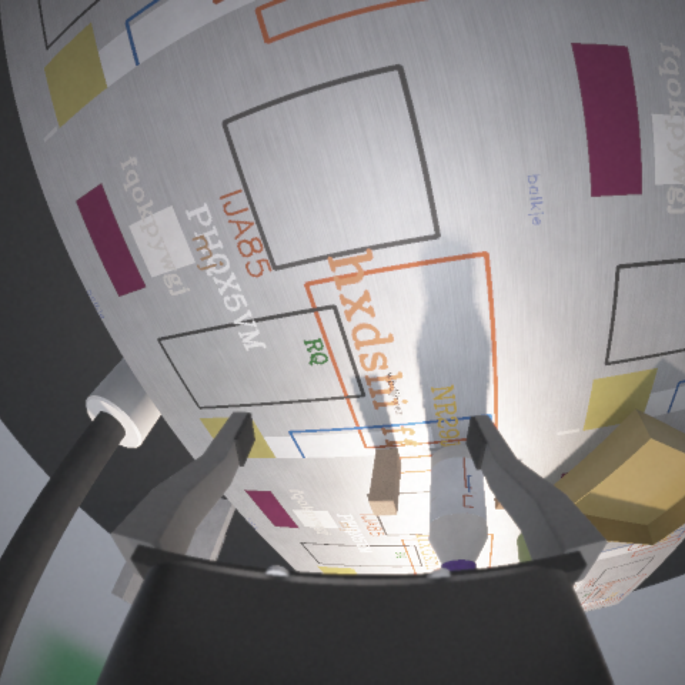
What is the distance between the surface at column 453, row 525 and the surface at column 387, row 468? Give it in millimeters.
84
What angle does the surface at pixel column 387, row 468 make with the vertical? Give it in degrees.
0
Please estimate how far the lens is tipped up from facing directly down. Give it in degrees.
36
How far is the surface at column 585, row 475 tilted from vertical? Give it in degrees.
0
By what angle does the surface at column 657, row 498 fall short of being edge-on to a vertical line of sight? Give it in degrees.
90
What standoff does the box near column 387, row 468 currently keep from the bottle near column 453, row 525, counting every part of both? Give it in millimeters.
29
